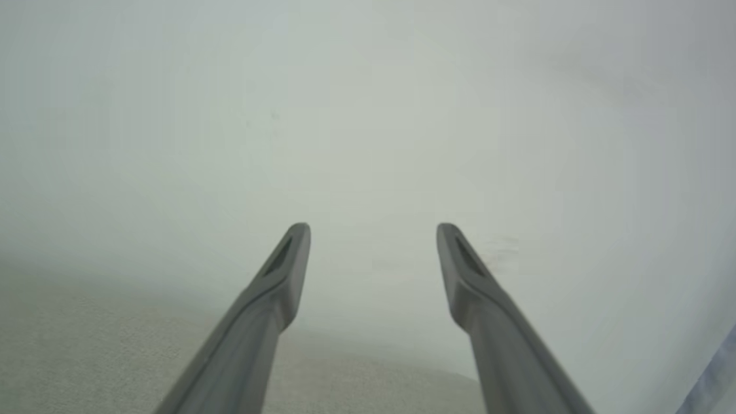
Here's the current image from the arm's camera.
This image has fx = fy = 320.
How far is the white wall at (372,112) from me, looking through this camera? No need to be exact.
53 centimeters
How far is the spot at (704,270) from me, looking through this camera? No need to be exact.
58 centimeters
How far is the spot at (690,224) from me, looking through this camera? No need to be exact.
56 centimeters
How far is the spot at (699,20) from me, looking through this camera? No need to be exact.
48 centimeters
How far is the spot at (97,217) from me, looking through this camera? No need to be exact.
60 centimeters
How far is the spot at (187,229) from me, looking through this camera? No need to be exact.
59 centimeters
